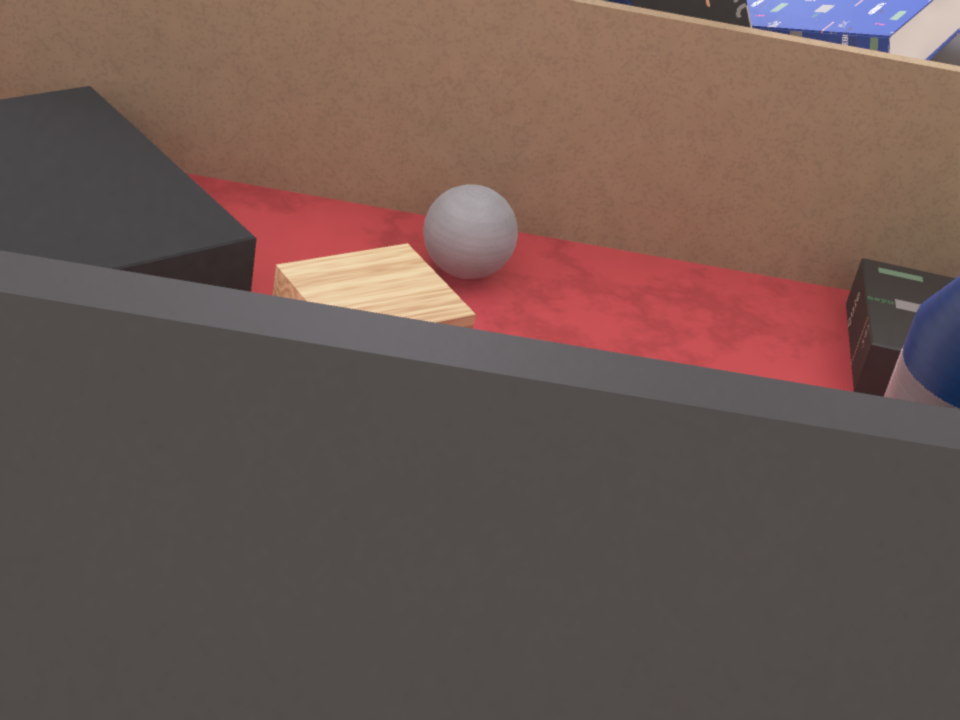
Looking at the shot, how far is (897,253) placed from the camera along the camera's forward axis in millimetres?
784

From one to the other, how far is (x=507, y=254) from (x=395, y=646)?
27.5 centimetres

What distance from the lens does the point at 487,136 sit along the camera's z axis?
2.500ft

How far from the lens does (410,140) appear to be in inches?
30.14

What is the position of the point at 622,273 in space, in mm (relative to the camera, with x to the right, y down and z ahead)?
(68, -41, 773)

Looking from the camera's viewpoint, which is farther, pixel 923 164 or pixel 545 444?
pixel 923 164

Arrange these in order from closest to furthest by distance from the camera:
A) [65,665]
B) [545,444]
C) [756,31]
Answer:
1. [545,444]
2. [65,665]
3. [756,31]

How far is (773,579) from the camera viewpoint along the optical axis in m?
0.471

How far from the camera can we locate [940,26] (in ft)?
2.950

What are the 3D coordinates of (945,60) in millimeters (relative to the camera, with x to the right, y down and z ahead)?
(291, -187, 1015)

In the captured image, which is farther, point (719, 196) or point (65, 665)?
point (719, 196)

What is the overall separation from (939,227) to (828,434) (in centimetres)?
36.6

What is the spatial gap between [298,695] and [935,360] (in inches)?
9.53

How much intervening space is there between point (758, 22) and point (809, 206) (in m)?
0.132

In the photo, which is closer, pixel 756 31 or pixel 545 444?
pixel 545 444

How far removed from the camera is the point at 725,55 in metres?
0.733

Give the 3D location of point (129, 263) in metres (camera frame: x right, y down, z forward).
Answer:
(-0.137, -0.038, 0.635)

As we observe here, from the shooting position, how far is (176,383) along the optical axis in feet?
1.448

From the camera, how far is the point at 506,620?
48.4 cm

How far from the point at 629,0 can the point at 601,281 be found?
22.5 centimetres

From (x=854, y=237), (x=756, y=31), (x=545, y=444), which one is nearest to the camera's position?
(x=545, y=444)

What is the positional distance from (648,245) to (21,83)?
1.006 feet

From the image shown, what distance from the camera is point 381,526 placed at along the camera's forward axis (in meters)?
0.466
